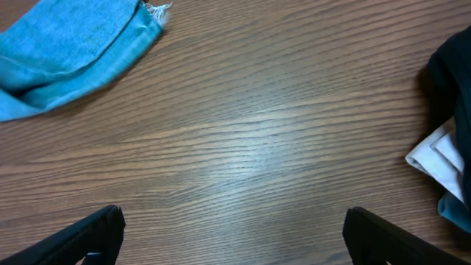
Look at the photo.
Q1. left/right distance from the fingertips to the dark garment @ (450, 61)
Answer in millimetres.
A1. 181 millimetres to the right, roughly.

Q2. If the end effector travels 200 millimetres straight along where it's pointed, does it stop short of the dark garment @ (450, 61)?
A2. no

Q3. Is the dark garment @ (450, 61) higher or lower than the gripper's aim point in the wrist camera, and by what distance, in millimetres?
A3. A correction of 42 millimetres up.

